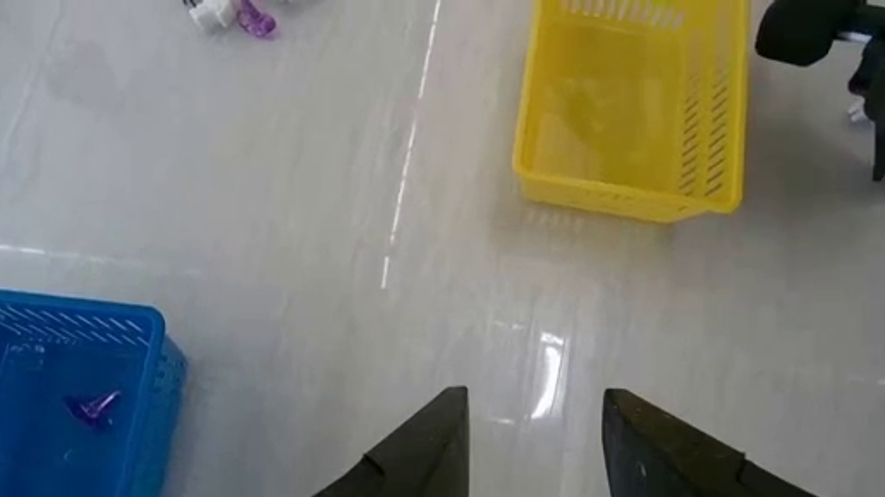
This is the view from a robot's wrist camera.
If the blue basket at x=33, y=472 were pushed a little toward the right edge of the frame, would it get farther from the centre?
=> No
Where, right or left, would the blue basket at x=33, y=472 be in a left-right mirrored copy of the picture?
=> Right
